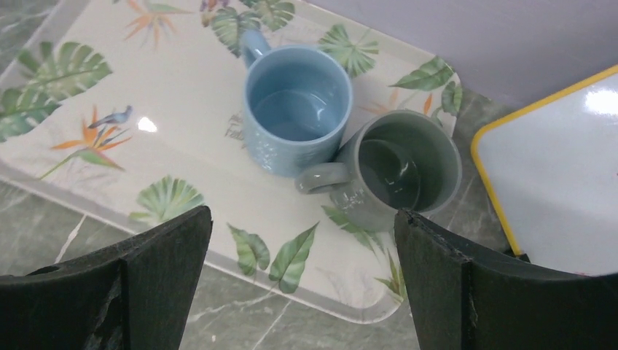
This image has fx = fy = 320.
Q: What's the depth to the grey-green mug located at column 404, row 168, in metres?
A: 0.339 metres
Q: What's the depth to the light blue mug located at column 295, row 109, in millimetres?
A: 341 millimetres
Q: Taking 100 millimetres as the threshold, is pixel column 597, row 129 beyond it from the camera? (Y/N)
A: Y
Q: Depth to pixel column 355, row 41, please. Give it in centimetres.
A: 37.8 centimetres
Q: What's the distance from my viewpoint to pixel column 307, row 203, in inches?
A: 12.7 inches
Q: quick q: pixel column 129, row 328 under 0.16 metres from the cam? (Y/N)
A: Y
